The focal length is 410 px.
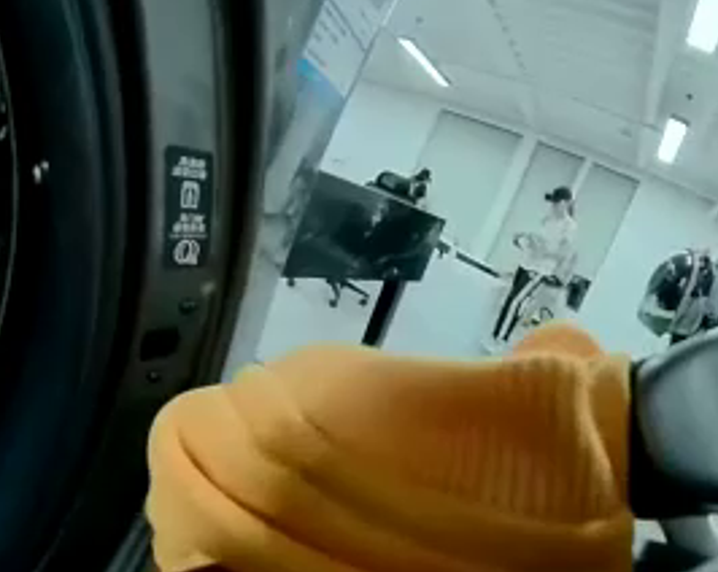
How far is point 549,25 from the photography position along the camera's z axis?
3.117 metres

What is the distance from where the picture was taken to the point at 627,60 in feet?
9.577

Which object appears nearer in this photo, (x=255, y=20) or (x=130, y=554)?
(x=255, y=20)

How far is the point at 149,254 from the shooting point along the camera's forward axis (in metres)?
0.177

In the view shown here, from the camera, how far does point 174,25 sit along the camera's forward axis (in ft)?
0.446

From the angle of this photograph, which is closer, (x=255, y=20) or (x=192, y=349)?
(x=255, y=20)

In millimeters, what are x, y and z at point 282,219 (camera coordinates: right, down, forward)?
(-43, -37, 235)

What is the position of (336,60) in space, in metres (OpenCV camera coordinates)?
(-0.016, -0.116, 0.204)

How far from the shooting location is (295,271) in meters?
0.561

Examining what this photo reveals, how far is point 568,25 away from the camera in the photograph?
9.727ft

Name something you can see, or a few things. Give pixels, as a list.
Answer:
- orange garment [403,516]

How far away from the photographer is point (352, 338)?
2639 mm

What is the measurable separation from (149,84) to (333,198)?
1.367ft

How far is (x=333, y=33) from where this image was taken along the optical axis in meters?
0.189

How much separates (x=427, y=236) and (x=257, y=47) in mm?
667

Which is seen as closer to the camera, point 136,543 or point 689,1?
point 136,543

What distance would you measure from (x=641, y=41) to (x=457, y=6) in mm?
1761

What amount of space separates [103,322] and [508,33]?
4561 millimetres
